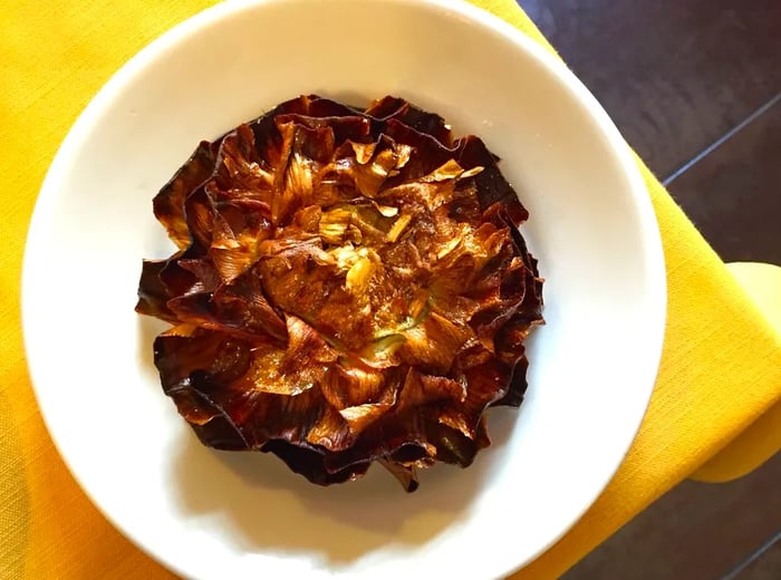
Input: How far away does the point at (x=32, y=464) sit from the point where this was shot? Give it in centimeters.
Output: 51.2
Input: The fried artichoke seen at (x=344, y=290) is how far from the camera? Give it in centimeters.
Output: 43.8
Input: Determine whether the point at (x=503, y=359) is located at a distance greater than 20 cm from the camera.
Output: Yes
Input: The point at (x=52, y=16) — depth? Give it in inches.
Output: 21.0
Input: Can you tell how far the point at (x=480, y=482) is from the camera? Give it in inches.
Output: 19.0
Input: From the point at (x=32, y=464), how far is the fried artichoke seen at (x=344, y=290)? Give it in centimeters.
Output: 15.3
